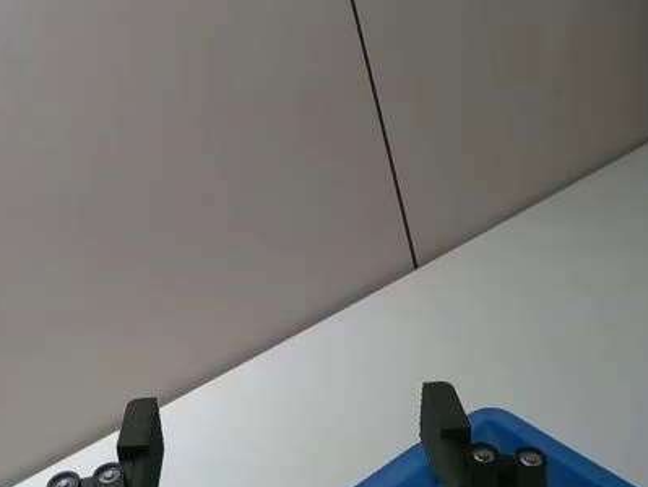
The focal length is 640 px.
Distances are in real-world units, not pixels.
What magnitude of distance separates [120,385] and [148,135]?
20.9 centimetres

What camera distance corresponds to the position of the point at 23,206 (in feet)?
1.50

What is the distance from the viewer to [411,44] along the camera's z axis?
614 millimetres

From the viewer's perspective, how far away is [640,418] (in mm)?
421

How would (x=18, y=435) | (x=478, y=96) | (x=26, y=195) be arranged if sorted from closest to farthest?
(x=26, y=195) < (x=18, y=435) < (x=478, y=96)

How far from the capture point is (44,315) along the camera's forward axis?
1.580 ft

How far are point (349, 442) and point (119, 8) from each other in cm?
35.9

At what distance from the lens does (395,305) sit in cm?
60.4

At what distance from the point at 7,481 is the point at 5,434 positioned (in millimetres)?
39

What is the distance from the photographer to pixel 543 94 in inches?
28.37

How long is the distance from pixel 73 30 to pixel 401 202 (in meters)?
0.35

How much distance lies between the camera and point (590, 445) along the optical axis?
1.340ft

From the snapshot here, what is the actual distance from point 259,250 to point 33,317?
0.20m

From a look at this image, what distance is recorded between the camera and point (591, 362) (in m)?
0.48

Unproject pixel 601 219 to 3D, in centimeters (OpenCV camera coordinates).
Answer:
(27.7, -2.5, 67.1)

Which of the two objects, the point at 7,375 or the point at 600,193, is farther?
the point at 600,193

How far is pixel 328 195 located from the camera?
601 mm

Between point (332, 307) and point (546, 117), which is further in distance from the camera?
point (546, 117)

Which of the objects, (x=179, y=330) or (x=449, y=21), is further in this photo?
(x=449, y=21)

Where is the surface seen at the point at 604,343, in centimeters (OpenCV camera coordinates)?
(20.3, 7.2, 49.4)

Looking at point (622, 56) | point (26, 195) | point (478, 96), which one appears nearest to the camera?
point (26, 195)

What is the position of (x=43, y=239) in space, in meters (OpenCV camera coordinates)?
(-0.214, -0.003, 0.469)

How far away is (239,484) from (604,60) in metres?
0.62
